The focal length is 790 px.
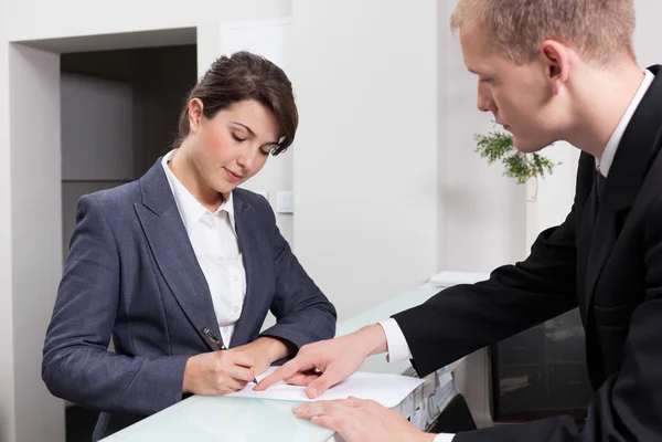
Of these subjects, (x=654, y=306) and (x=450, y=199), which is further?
(x=450, y=199)

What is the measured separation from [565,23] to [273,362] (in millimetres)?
939

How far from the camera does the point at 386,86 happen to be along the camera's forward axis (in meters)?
3.34

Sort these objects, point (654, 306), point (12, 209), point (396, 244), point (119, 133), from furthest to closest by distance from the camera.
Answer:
point (119, 133) > point (12, 209) > point (396, 244) > point (654, 306)

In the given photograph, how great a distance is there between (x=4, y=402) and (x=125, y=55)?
2.78 meters

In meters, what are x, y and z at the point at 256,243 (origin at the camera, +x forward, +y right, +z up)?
(1.82, -0.17, -0.05)

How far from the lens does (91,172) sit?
18.4 feet

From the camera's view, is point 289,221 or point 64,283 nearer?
point 64,283

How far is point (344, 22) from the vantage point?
338 cm

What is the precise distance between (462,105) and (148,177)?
2161 mm

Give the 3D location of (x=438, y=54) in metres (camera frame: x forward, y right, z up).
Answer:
(3.30, 0.45, 0.69)

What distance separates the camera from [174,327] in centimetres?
159

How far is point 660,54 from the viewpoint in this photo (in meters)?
3.33

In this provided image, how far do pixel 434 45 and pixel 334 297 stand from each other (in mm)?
1146

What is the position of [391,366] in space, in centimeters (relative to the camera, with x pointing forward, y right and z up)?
(171, 13, -31)

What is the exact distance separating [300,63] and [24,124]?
164cm

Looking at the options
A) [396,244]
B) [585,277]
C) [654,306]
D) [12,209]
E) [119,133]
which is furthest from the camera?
[119,133]

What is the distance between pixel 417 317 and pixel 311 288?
1.35 ft

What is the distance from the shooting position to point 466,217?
3.56m

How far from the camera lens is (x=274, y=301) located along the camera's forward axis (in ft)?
6.31

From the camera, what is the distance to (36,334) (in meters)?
4.23

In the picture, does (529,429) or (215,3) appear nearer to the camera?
(529,429)

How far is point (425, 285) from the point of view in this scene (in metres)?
3.22
